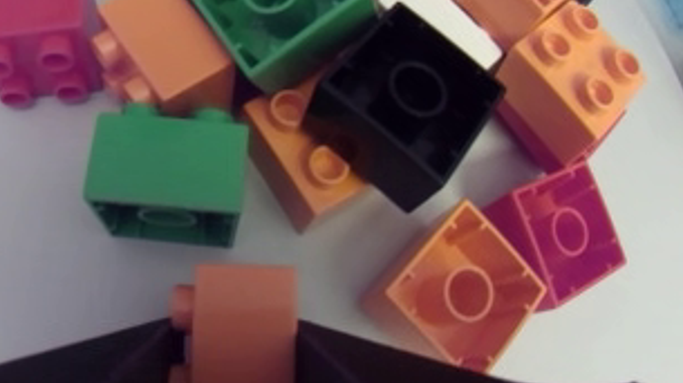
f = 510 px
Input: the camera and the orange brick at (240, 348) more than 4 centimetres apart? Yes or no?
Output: yes
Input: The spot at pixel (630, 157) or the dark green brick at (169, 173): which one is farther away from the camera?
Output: spot at pixel (630, 157)
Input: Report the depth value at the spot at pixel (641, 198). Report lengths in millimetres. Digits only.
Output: 168
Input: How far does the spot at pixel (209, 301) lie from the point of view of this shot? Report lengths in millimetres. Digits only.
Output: 90
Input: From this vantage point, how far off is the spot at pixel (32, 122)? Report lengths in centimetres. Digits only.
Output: 12.0
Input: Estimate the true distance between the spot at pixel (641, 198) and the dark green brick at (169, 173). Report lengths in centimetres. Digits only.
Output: 16.5
